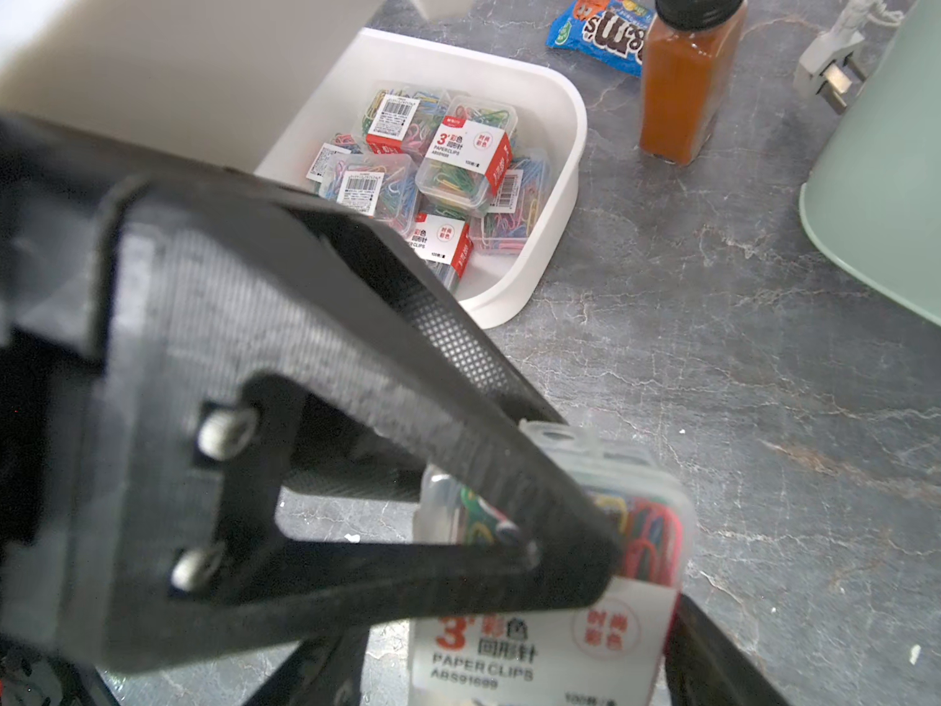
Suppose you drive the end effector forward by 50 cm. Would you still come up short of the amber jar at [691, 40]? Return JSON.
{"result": false}

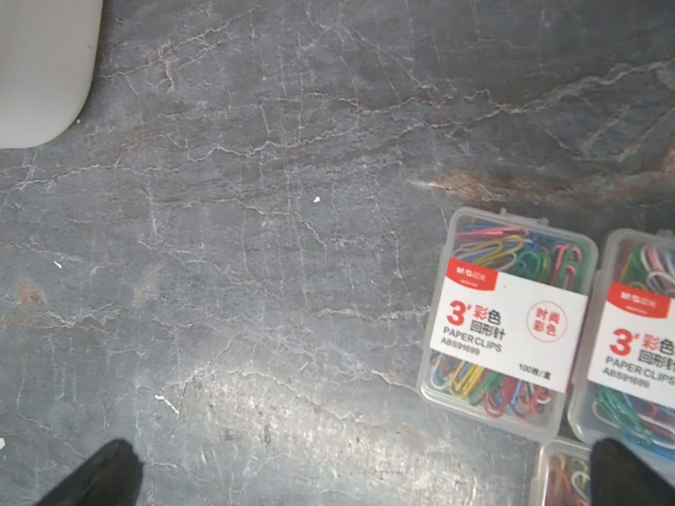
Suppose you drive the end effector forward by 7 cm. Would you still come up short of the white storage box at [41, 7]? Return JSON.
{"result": true}

